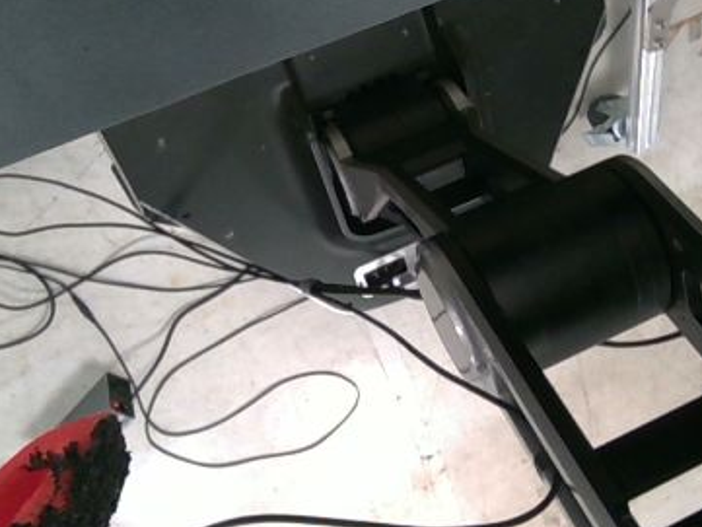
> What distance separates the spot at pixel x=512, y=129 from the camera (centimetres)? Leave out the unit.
101.4
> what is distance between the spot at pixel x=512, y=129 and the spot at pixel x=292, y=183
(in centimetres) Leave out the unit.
30.8
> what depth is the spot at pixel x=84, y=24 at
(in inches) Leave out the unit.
8.0
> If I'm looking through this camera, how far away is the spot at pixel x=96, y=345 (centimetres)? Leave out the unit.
137.1
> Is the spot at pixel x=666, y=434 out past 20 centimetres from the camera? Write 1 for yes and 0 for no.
1
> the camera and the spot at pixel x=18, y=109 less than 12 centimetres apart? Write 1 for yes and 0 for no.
0
